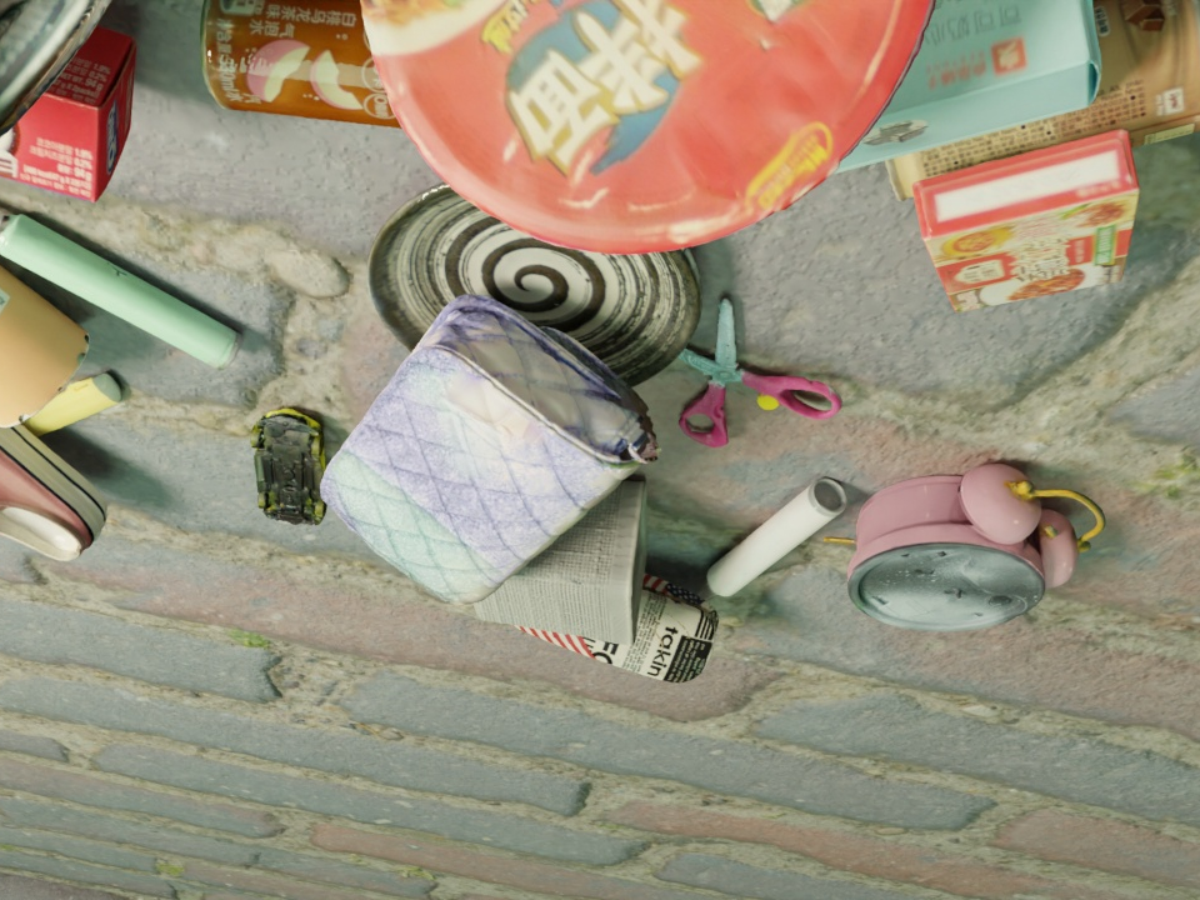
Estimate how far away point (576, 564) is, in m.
0.745
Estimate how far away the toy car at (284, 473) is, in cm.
79.0
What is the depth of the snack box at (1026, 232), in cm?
49.1
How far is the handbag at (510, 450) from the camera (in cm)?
65.6
